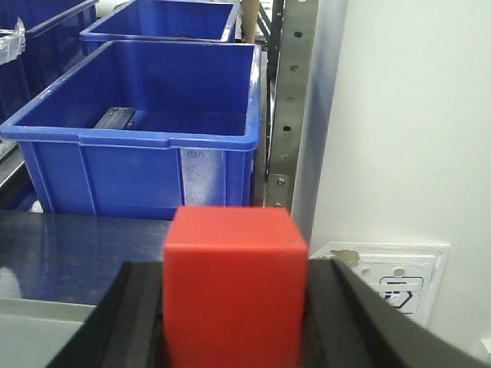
> sideways + vertical offset from gripper axis to the red block at <235, 274>
Report lengths in cm.
Right by 0.1 centimetres; up by 2.0 centimetres.
> i need the depth for the red block at <235, 274>
Report lengths in cm.
8.9 centimetres.
